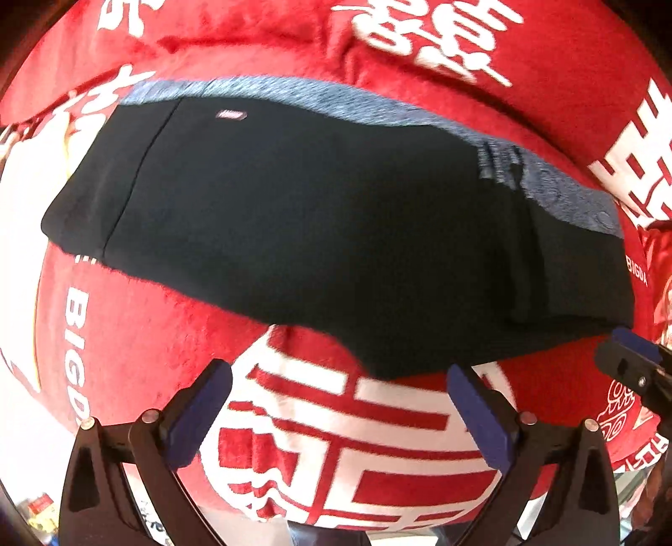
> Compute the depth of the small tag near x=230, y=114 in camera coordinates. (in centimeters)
About 17.9 centimeters from the camera.
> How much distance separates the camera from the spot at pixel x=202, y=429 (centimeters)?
I'd say 7.8 centimeters.
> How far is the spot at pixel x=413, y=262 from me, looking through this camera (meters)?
The camera is 0.172 meters from the spot at pixel x=413, y=262.
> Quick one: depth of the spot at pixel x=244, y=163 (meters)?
Its depth is about 0.178 meters.
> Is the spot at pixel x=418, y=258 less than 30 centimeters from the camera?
yes
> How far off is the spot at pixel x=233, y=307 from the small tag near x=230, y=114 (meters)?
Best guess: 0.170 meters.
